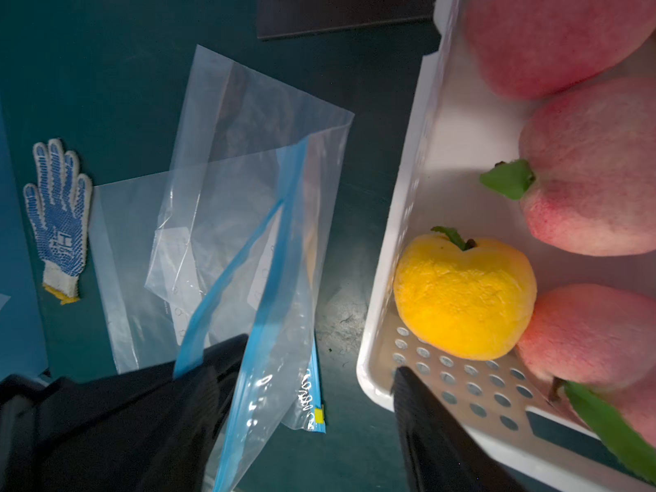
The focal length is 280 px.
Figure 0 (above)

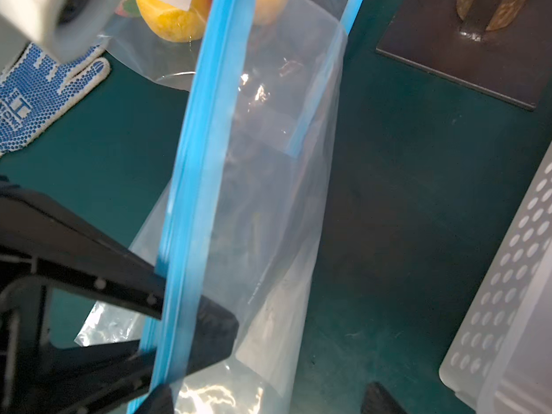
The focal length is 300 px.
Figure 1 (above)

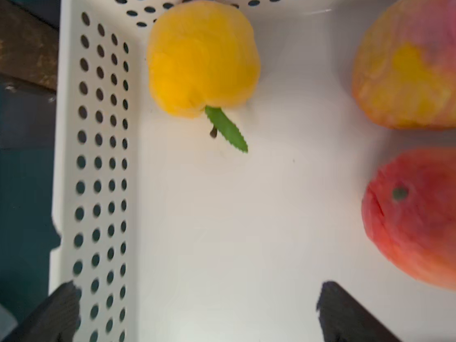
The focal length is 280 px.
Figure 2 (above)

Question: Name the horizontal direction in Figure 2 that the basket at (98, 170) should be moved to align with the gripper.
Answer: Right.

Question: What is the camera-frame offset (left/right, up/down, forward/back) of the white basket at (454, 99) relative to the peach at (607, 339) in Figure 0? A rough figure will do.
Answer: Left: 4 cm, then up: 13 cm, then forward: 6 cm.

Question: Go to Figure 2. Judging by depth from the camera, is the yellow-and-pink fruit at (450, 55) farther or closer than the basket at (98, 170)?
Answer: Closer.

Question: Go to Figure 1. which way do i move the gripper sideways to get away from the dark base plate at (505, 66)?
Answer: Left.

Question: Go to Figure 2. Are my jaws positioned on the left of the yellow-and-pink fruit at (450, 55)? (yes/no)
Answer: Yes.

